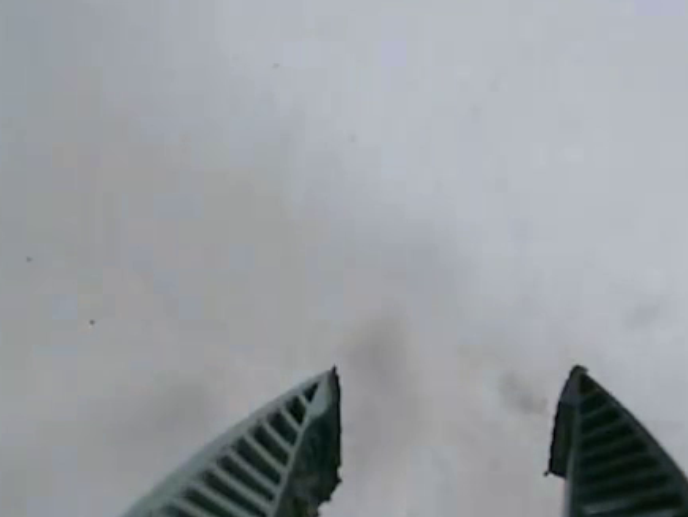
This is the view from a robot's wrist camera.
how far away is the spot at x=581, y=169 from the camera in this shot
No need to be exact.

15 cm

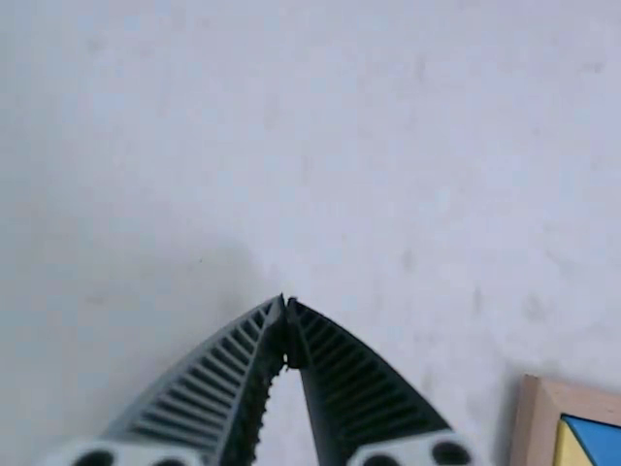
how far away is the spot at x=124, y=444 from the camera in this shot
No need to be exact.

8 cm

